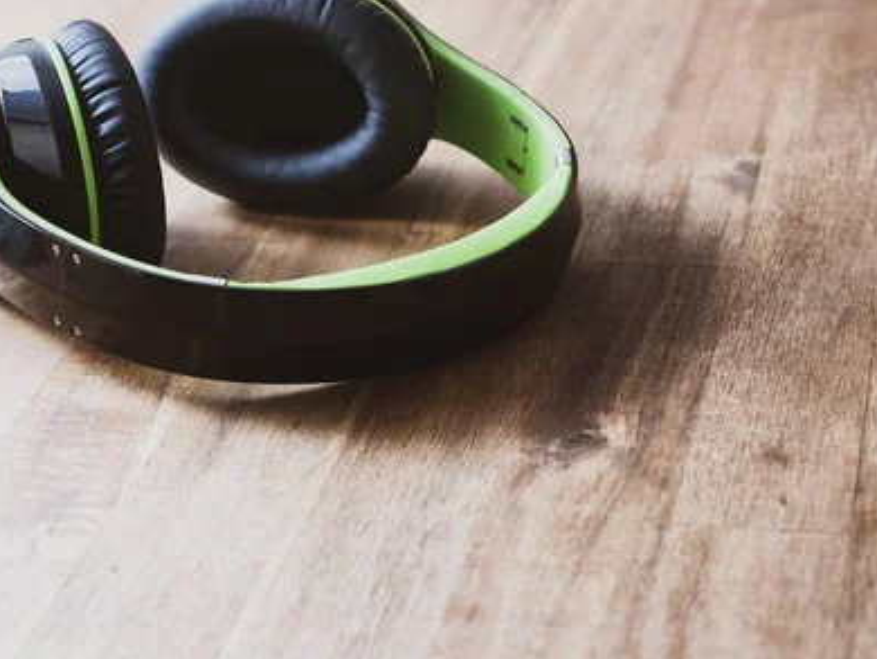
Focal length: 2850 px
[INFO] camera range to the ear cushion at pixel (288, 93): 34.0 inches
